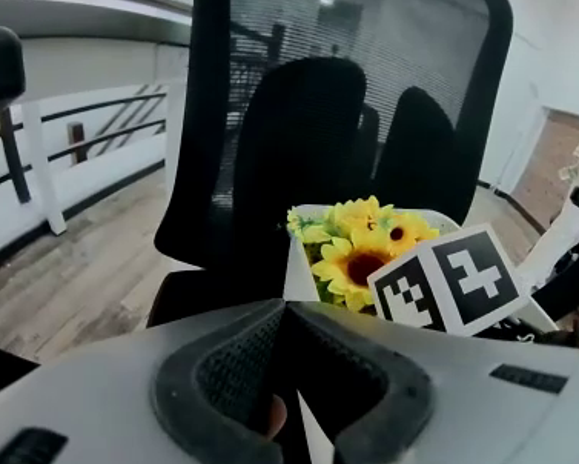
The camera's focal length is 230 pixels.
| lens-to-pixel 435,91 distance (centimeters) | 24.0 |
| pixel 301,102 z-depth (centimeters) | 22.7 |
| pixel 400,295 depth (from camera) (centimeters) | 15.1 |
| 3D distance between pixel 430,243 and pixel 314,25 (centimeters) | 24.1 |
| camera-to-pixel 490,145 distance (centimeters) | 250.8 |
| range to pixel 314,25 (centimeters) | 18.7 |
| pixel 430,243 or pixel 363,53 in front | pixel 430,243 |
